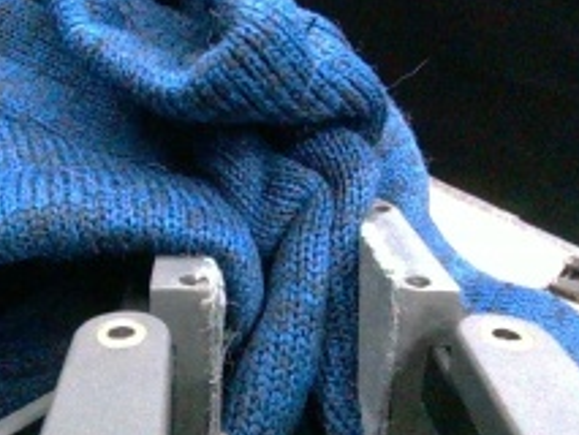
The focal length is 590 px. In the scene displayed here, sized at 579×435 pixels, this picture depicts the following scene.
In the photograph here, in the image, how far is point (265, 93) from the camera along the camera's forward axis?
0.086 metres

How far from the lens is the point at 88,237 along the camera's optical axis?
81 mm

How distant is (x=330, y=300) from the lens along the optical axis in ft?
0.307

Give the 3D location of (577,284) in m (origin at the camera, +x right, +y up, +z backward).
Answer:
(0.219, -0.051, -0.480)

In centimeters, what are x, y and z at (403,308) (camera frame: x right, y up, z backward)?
(1.5, -1.2, -7.9)

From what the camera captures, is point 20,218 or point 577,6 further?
point 577,6

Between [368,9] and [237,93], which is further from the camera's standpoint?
[368,9]

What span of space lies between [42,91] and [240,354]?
53mm

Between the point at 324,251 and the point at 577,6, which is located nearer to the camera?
the point at 324,251

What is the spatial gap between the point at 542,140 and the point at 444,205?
1.968 ft

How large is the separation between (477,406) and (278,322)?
3.1 centimetres

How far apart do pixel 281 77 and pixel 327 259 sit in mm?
29

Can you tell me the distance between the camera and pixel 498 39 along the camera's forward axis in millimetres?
1115

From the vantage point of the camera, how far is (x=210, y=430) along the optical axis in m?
0.084

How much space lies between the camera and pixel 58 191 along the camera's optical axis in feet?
0.265

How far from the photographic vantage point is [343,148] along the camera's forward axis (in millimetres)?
97

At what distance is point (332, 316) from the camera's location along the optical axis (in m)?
0.093
